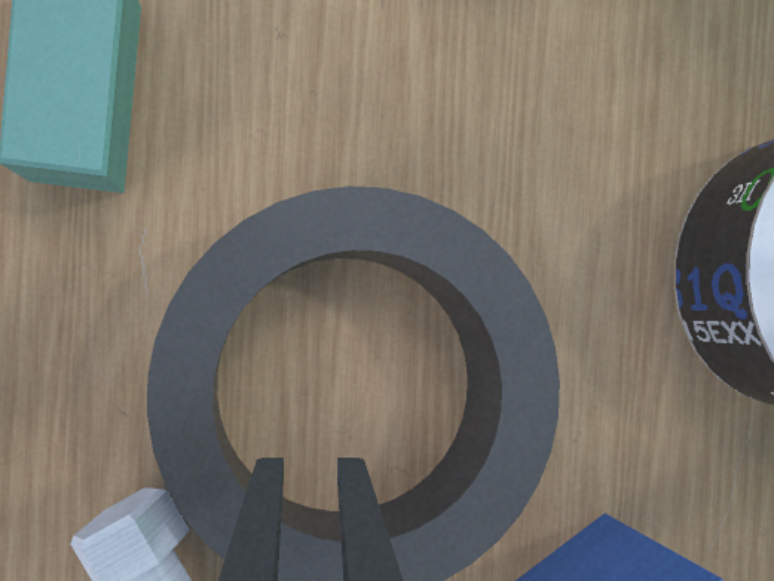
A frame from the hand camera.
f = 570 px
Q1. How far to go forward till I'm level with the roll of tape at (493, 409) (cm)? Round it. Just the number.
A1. 3

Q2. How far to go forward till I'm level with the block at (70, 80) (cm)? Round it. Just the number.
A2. 5

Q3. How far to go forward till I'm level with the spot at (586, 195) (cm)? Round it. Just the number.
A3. 8

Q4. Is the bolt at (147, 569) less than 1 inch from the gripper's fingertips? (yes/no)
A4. No

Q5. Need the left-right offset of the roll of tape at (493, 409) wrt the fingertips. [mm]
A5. right 50

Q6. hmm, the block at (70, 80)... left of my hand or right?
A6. left

